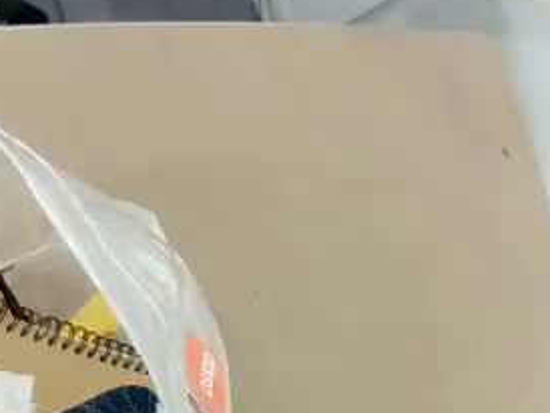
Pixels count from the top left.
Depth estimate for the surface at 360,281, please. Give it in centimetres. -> It's 57.8 cm away.
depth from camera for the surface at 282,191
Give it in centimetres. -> 54.8 cm or so.
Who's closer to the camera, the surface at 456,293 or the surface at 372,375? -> That's the surface at 372,375.
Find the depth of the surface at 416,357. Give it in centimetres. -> 60.2 cm.
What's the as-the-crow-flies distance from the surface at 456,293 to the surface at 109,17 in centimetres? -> ~120.4 cm
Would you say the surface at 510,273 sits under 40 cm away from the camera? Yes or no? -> no
